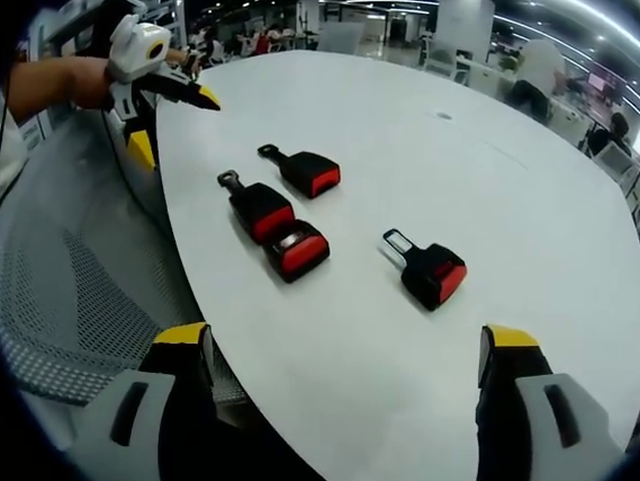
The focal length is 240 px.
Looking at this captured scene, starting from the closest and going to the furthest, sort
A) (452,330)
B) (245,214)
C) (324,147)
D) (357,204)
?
1. (452,330)
2. (245,214)
3. (357,204)
4. (324,147)

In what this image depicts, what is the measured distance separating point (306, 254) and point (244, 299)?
0.071m

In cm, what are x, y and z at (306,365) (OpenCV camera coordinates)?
(-1.2, 9.8, 16.9)

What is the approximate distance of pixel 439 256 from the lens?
200mm

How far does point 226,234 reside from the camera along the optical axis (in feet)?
0.847

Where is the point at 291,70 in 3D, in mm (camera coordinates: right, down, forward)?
(-126, -678, 778)

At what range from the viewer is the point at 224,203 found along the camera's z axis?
0.960 ft

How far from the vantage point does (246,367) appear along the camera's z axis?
16.6 cm

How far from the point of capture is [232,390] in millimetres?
154

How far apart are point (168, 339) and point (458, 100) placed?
937mm

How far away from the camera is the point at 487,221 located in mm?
268

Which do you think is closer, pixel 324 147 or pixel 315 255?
pixel 315 255

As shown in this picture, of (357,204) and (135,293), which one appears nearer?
(135,293)

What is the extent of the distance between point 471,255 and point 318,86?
2.059 ft

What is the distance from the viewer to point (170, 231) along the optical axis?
266 millimetres

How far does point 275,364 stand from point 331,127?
16.01 inches

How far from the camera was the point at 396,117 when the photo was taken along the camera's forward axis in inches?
18.61

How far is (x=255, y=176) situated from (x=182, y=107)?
1.881 ft

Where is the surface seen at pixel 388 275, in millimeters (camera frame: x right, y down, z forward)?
(66, 34, 221)

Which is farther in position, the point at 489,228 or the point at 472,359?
the point at 489,228

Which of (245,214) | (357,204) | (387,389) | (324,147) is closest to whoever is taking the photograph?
(387,389)

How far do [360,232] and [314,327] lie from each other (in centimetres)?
11.6

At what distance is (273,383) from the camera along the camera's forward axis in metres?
0.159
